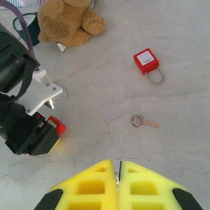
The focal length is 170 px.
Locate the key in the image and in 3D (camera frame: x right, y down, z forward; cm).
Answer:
(145, 122), at (7.4, 3.3, 31.4)

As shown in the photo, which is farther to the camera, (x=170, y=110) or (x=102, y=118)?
(x=102, y=118)

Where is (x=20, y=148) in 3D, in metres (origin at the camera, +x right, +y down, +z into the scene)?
(-0.129, 0.066, 0.266)

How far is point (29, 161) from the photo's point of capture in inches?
14.33

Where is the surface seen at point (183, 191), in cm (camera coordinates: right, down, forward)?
(2.8, 3.1, 6.0)

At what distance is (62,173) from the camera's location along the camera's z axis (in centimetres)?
32.8

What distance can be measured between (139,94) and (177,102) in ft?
0.245

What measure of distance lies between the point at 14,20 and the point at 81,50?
0.819ft

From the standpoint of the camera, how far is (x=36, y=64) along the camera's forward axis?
0.743 ft

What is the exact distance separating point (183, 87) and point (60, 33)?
1.040 ft

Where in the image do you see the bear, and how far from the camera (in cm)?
(69, 20), 41.7 cm

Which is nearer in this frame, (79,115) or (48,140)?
(48,140)

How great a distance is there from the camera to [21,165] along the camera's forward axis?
36.7 centimetres

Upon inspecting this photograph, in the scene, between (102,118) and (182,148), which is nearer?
(182,148)

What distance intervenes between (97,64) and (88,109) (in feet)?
0.393

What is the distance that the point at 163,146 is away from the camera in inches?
11.26

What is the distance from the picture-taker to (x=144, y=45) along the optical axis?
39.5 centimetres

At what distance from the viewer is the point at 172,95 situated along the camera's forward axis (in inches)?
12.58

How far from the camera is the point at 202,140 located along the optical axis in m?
0.269
